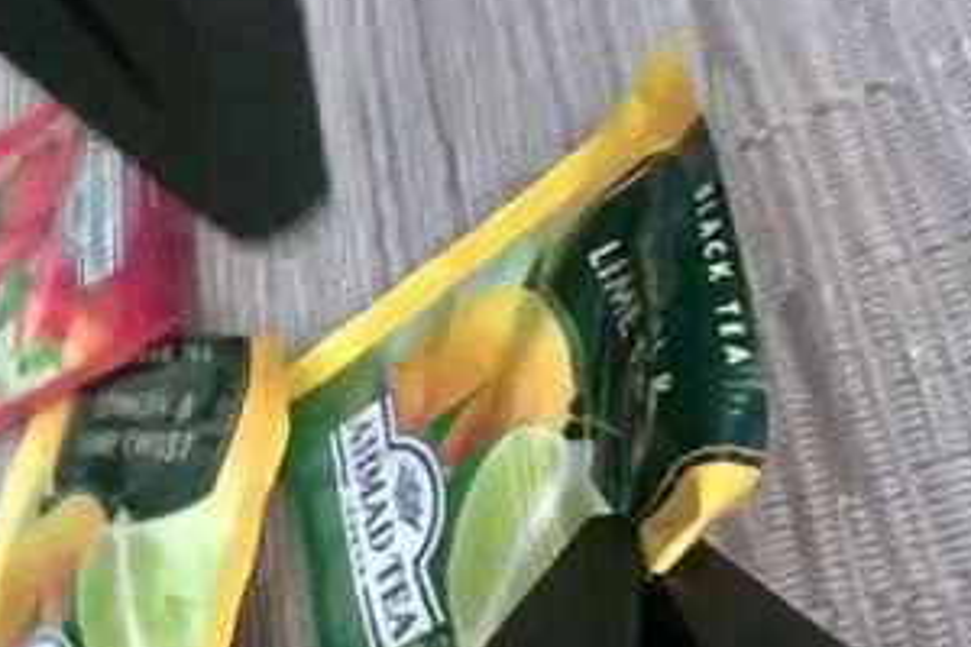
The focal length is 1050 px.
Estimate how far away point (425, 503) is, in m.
0.135
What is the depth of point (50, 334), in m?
0.187
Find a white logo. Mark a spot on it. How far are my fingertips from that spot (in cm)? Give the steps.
Where the fingertips would meet: at (647, 553), depth: about 10.9 cm
White logo: at (386, 473), depth: about 14.0 cm
Forward = object depth - fingertip depth = 14.0 - 10.9 = 3.1 cm
Right of the fingertips: about -3.2 cm
Down from the fingertips: about -0.5 cm
Distance = sqrt(forward^2 + right^2 + down^2) = sqrt(3.1^2 + (-3.2)^2 + (-0.5)^2) = 4.5 cm
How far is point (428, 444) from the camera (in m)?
0.138
